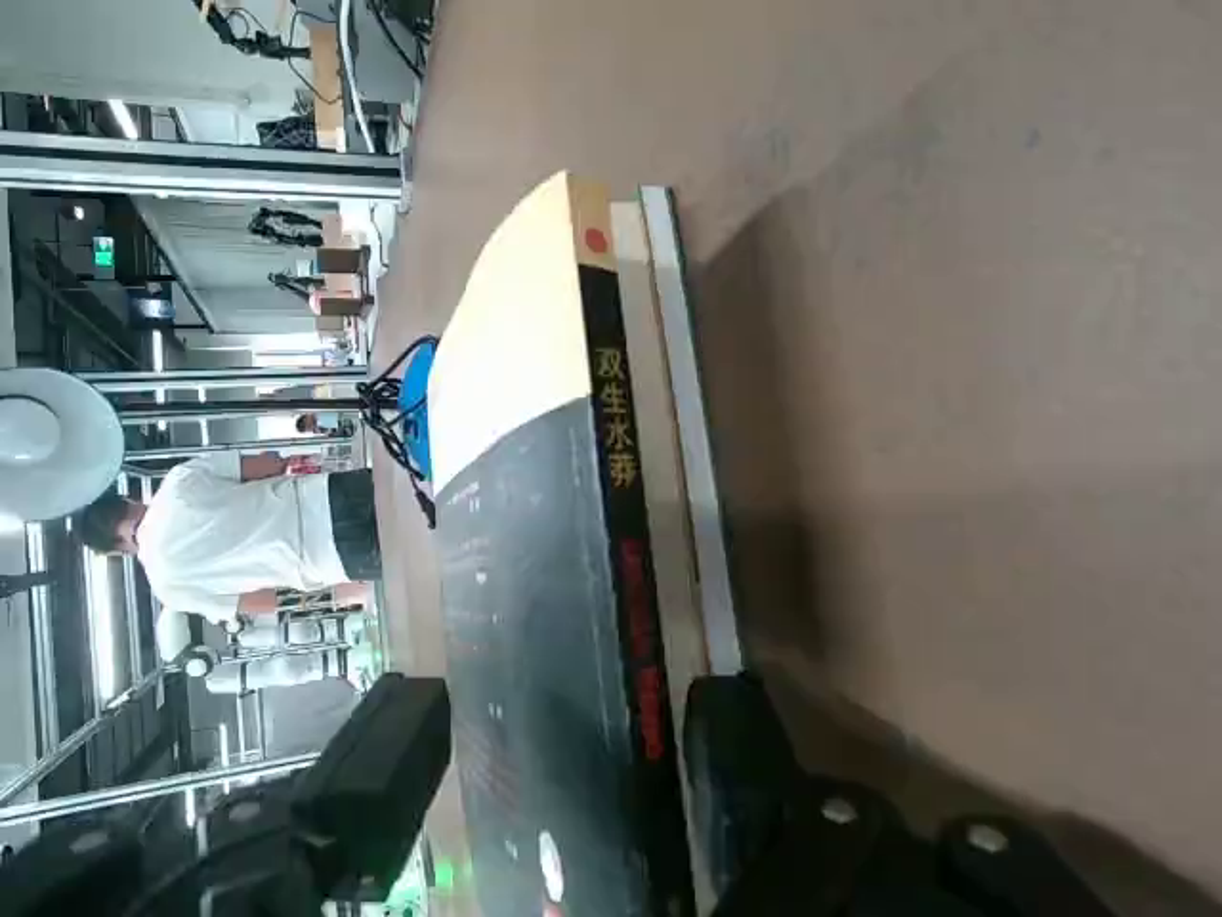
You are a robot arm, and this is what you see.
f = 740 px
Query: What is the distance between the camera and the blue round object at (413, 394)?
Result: 68 cm.
